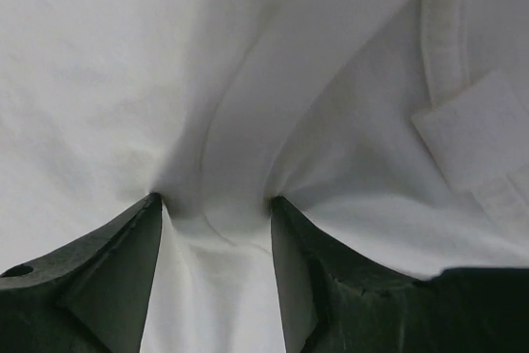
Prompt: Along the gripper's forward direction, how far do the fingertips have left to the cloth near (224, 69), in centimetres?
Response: 1.7 cm

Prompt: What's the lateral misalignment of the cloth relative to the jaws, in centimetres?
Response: right by 0.4 cm

